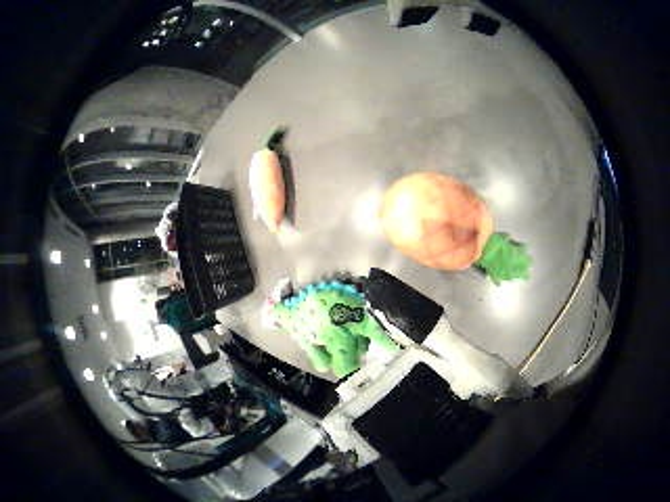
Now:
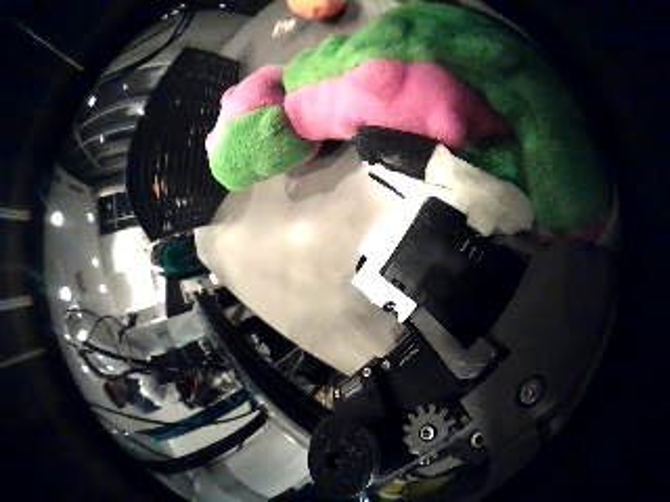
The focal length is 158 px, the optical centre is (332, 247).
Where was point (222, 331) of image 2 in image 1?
[247, 371]
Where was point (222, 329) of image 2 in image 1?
[247, 370]
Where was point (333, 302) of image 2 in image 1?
[308, 346]
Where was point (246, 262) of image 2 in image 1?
[267, 330]
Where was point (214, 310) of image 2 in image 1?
[240, 357]
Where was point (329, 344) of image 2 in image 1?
[310, 362]
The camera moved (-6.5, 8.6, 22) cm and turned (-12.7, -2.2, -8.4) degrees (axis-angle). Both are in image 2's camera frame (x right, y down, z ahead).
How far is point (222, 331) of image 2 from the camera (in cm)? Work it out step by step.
In image 1: (247, 371)
Lens distortion: too large to triangulate
Depth by eye ~ 28.5 cm
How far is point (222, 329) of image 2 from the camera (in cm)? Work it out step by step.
In image 1: (247, 370)
Lens distortion: too large to triangulate
Depth by eye ~ 29.3 cm
